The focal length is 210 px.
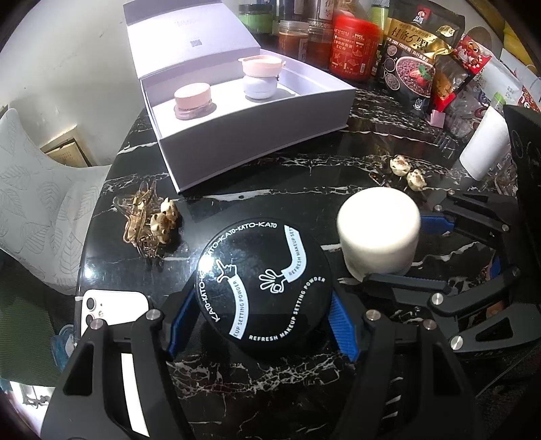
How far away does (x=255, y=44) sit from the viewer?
0.291 metres

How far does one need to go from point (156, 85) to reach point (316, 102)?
0.849 ft

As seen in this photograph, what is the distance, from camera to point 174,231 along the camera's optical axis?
0.161m

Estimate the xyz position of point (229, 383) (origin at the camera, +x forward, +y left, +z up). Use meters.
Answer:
(0.101, 0.023, -0.107)

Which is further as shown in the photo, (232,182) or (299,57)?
(299,57)

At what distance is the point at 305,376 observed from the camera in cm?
10.4

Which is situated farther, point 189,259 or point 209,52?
point 209,52

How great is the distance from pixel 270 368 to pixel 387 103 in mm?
453

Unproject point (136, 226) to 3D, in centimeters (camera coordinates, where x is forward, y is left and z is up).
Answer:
(13.3, 9.4, -0.7)

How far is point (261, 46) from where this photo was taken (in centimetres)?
33.1

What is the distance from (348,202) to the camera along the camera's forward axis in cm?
12.2

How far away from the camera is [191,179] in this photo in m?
0.179

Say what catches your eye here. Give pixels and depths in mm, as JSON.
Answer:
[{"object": "white phone", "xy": [112, 308], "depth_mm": 115}, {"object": "pink-lidded jar", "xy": [193, 102], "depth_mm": 230}, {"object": "red tin", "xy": [353, 51], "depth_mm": 301}, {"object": "open lilac box", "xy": [257, 132], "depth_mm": 181}, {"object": "pink lid", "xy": [262, 68], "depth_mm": 228}, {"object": "round black setting-powder compact", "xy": [262, 284], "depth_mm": 93}]

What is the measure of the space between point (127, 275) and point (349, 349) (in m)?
0.163

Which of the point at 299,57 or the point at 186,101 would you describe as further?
the point at 299,57

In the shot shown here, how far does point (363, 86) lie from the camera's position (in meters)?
0.355

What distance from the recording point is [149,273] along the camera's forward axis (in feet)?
0.460

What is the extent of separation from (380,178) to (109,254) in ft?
0.920
